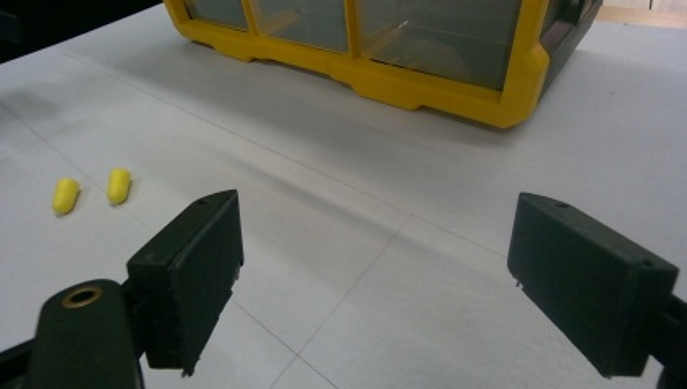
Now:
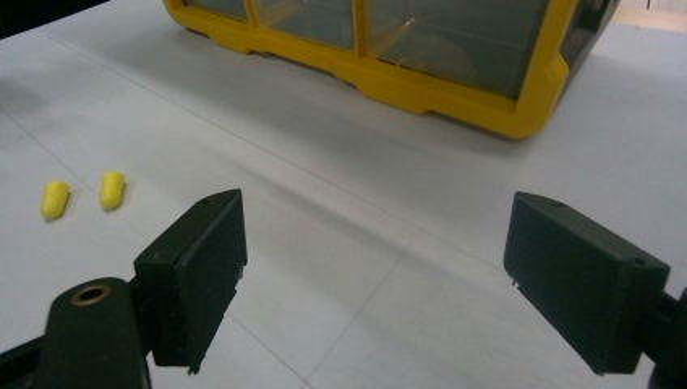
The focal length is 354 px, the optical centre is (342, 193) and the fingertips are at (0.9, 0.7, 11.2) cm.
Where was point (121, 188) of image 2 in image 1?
[127, 184]
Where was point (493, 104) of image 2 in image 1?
[479, 95]
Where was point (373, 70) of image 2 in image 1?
[367, 70]
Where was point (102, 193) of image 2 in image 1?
[110, 189]
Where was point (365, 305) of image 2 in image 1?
[356, 284]
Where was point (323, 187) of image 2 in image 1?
[318, 178]
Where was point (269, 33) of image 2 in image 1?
[269, 40]
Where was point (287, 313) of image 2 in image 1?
[281, 293]
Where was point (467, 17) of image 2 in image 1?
[453, 15]
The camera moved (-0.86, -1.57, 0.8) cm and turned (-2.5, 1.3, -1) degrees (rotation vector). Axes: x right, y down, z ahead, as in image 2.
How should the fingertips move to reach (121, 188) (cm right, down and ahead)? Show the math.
Same point in image 1: (127, 184)
Lens distortion: small
Without the rotation = (127, 184) rotated by (2.5, -1.3, 1) degrees = (116, 164)
Disparity in y = 164 - 188 = -24 px
Pixels from centre = 164 - 193 = -29 px
Depth = (focal length × move down - pixels from centre × move ahead) / disparity = (354 × (-1.57) - (-29) × 0.8) / (-24) = (-555.78 - (-23.2)) / (-24) = -532.58 / (-24) = 22.2 cm
Right of the camera ≈ -14.0 cm
Down from the camera ≈ -0.4 cm
From the fingertips = (right, down, depth) - fingertips = (-14.0, -0.4, 22.2) - (0.9, 0.7, 11.2) = (-14.9, -1.1, 11.0) cm
Is that point where the fingertips would close? no
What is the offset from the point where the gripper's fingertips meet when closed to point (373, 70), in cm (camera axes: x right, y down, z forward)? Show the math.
Same point in image 1: (367, 70)
Lens distortion: small
Without the rotation = (367, 70) rotated by (2.5, -1.3, 1) degrees = (362, 53)
Disparity in y = 53 - 70 = -17 px
Pixels from centre = 53 - 193 = -140 px
Depth = (focal length × move down - pixels from centre × move ahead) / disparity = (354 × (-1.57) - (-140) × 0.8) / (-17) = (-555.78 - (-112)) / (-17) = -443.78 / (-17) = 26.1 cm
Right of the camera = (x - centre x) × depth / focal length = (373 - 342) × 26.1 / 354 = 2.3 cm
Down from the camera = (y - centre y) × depth / focal length = (70 - 193) × 26.1 / 354 = -9.1 cm
From the fingertips = (right, down, depth) - fingertips = (2.3, -9.1, 26.1) - (0.9, 0.7, 11.2) = (1.4, -9.8, 14.9) cm
Is that point where the fingertips would close? no
